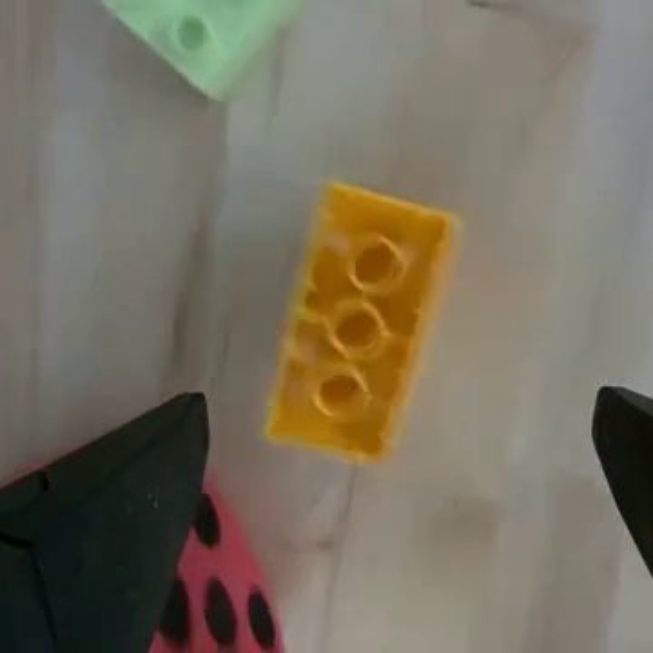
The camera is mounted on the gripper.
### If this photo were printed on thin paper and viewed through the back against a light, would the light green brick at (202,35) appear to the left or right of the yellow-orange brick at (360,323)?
right

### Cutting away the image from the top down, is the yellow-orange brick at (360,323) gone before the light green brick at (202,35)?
no

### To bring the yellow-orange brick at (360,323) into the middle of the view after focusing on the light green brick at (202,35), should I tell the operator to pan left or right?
right

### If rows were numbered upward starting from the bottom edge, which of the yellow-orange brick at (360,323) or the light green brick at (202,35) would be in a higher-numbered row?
the light green brick

